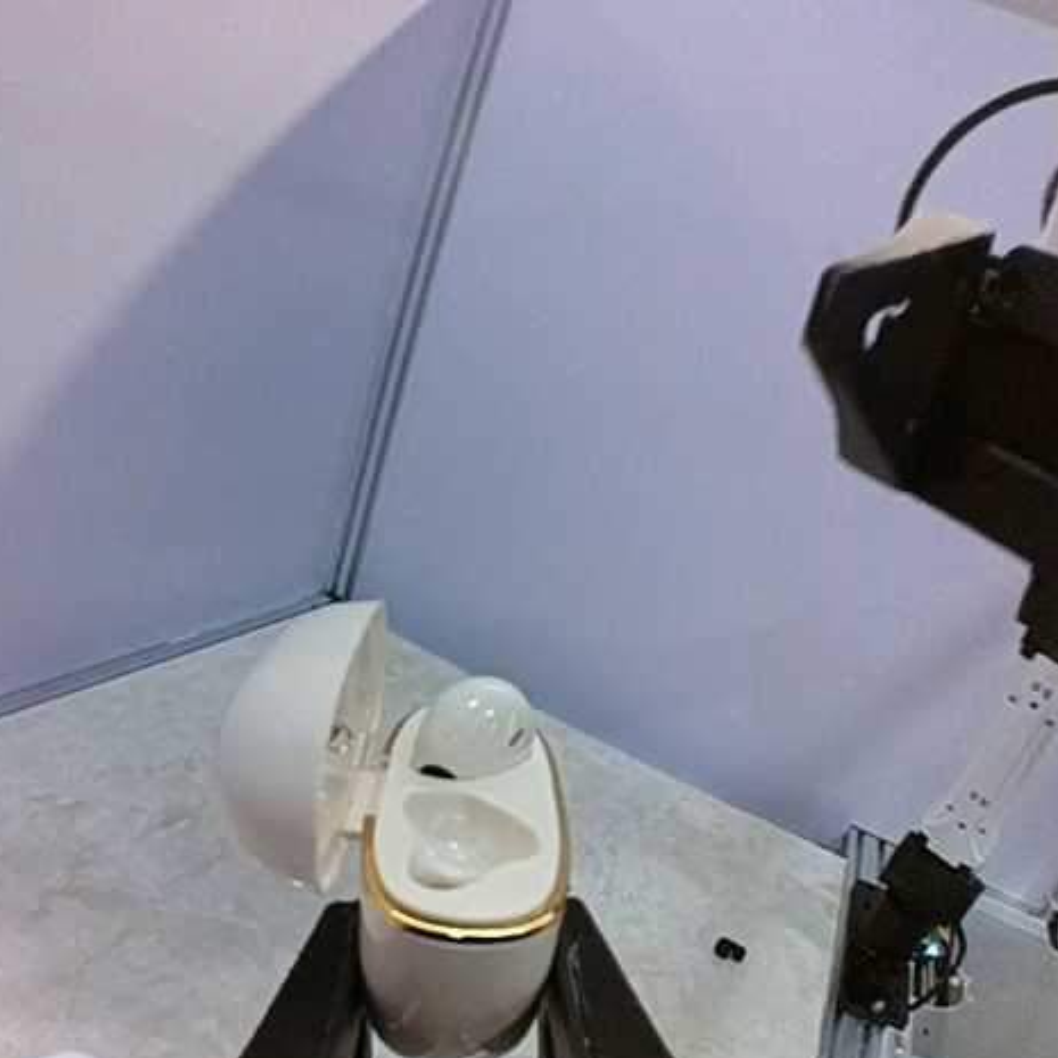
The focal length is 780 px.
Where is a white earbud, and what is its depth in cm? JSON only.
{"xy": [474, 733], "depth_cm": 9.2}
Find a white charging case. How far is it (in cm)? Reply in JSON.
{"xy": [465, 858], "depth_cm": 7.5}
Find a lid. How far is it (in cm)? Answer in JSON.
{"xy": [299, 740], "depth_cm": 7.7}
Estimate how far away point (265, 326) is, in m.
0.76
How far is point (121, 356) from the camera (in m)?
0.62
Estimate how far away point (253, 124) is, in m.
0.63
